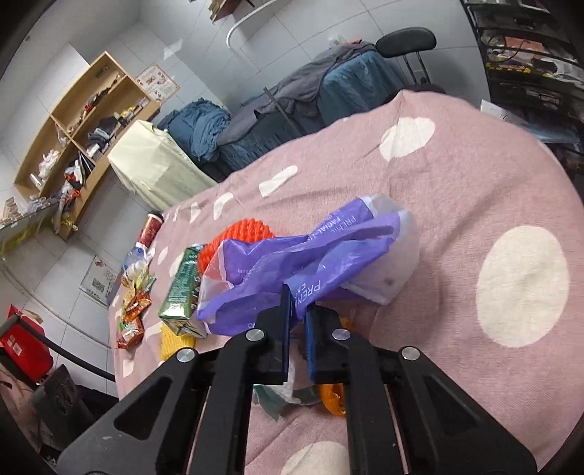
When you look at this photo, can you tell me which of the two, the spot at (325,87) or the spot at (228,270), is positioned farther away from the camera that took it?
The spot at (325,87)

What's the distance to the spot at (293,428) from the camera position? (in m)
Around 0.133 metres

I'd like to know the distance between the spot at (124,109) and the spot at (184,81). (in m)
Around 1.217 metres

